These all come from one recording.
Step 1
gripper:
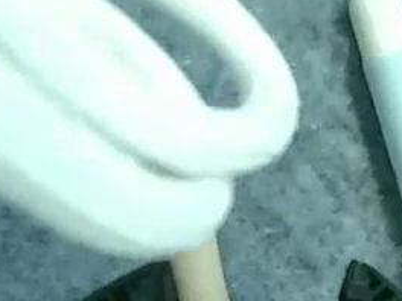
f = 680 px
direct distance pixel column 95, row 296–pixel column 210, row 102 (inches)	2
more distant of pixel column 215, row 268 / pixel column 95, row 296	pixel column 215, row 268
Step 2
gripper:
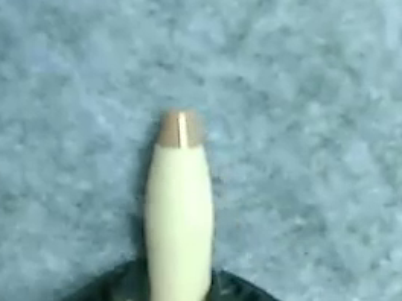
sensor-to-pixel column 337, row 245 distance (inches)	5
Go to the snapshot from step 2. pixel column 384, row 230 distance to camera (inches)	5
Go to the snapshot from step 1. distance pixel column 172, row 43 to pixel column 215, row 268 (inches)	2
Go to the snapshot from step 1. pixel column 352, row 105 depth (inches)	6
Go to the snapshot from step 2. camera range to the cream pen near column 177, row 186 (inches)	4
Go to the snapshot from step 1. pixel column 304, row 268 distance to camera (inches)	6
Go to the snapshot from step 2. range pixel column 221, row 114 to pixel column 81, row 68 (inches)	1
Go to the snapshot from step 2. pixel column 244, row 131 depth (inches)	4
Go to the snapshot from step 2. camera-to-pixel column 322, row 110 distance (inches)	4
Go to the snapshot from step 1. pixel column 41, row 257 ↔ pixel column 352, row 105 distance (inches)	3
